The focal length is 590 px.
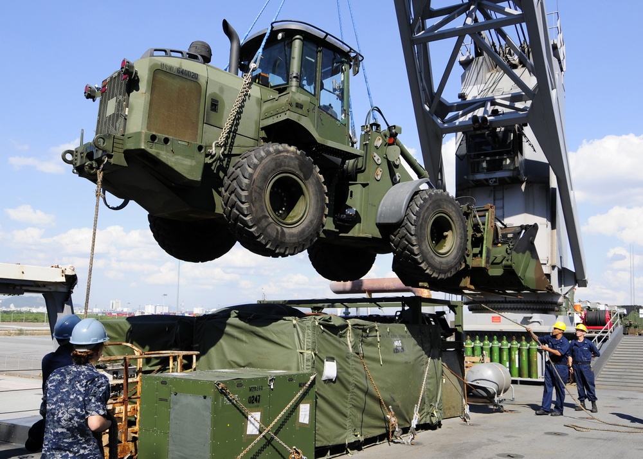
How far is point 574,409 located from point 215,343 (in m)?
7.79

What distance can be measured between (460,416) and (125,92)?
26.8 feet

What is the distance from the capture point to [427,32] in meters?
16.8

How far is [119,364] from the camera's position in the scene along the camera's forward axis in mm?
8430

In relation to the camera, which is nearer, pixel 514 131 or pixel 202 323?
pixel 202 323

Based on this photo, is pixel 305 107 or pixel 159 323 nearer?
pixel 305 107

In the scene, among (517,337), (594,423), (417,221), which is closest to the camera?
(417,221)

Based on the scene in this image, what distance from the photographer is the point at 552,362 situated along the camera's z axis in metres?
11.3

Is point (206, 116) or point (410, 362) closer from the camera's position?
point (206, 116)

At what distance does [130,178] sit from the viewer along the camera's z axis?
22.1 ft

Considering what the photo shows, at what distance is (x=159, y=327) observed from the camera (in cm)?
892

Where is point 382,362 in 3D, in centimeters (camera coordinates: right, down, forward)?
(92, 201, 889)

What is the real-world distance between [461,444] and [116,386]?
16.1 feet

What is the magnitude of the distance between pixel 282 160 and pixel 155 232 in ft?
9.33

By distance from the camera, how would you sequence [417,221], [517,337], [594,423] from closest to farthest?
[417,221], [594,423], [517,337]

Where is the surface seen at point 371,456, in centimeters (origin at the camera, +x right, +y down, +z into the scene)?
(67, 307, 793)

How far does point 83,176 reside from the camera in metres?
6.88

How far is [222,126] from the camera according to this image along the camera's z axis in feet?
23.1

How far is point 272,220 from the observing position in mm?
6691

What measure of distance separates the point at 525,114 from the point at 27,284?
13.4 metres

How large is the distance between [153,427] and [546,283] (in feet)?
26.2

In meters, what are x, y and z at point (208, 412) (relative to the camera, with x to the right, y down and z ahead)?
(-1.15, 1.86, 5.95)

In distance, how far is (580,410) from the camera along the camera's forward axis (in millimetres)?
11711
